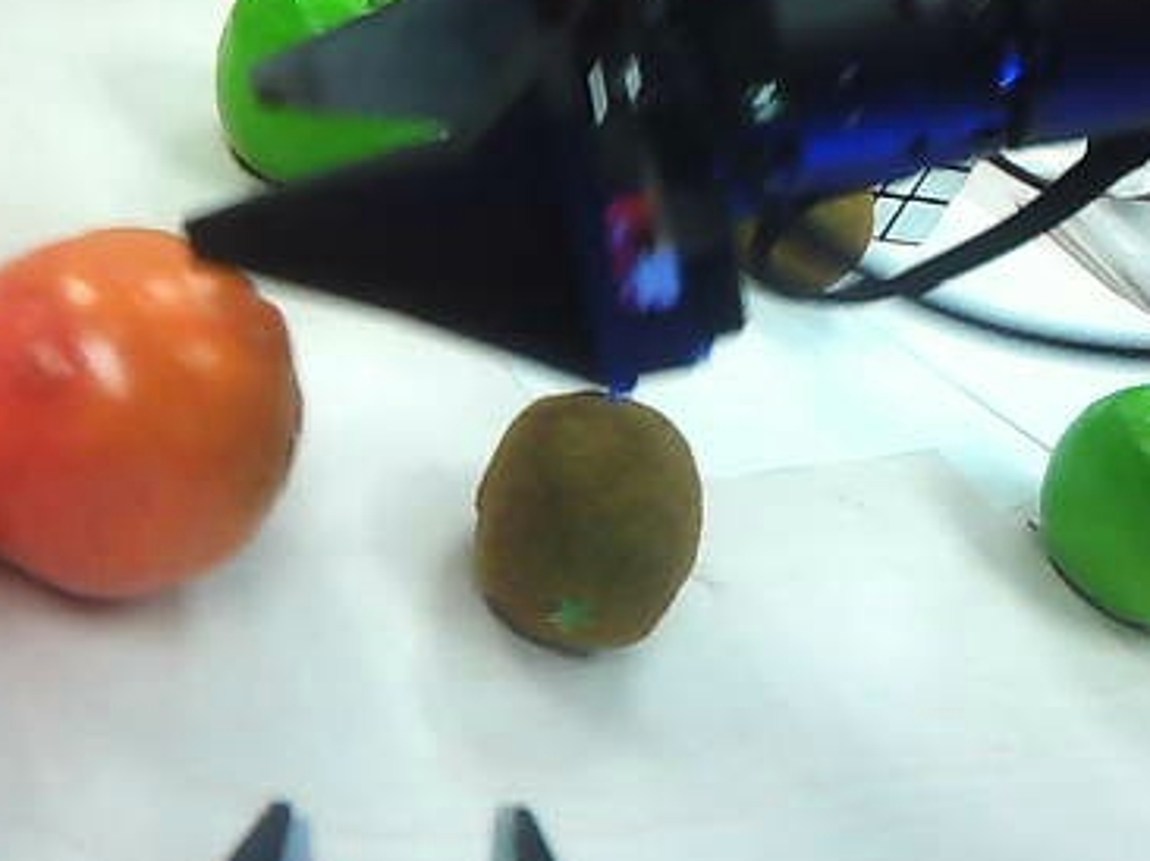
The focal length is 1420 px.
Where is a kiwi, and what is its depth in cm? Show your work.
Location: (585, 545)
Opposite edges: (479, 521), (699, 521)
Apparent size = 699 - 479 = 220 px
True size ≈ 5.5 cm
Distance = focal length · true size / apparent size = 1420 · 5.5 / 220 = 35.5 cm
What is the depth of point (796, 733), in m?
0.38
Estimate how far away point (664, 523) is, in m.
0.35
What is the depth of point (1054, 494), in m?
0.50
